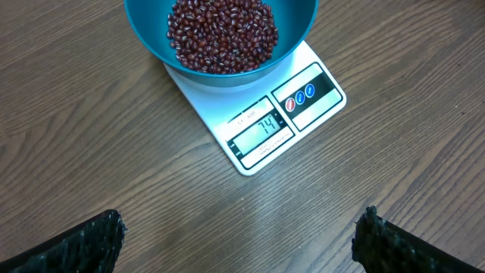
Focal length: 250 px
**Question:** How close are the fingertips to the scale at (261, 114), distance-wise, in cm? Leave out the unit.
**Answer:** 18.8

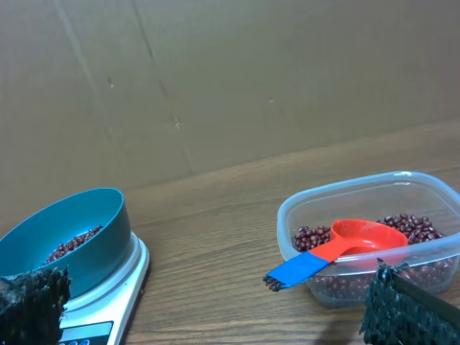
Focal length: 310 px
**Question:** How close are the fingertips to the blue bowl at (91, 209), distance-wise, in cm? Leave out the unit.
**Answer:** 40.4

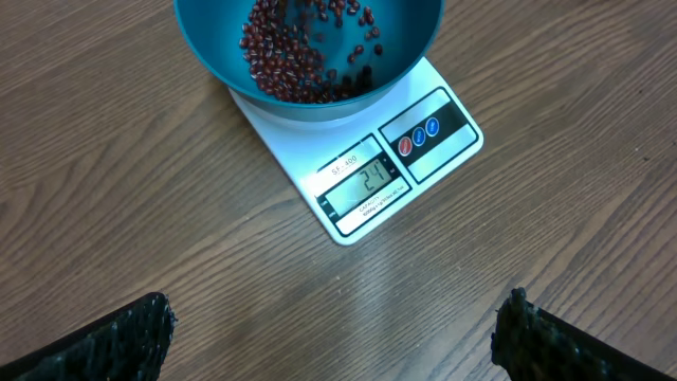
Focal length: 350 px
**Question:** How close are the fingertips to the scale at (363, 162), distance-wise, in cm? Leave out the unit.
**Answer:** 18.7

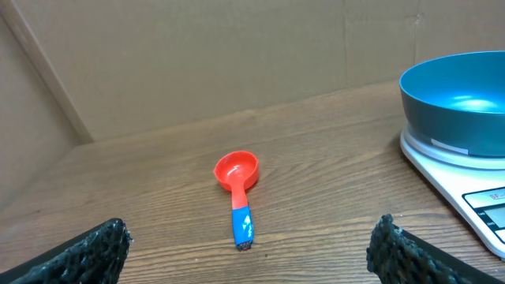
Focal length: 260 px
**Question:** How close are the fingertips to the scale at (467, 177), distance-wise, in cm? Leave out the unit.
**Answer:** 28.6

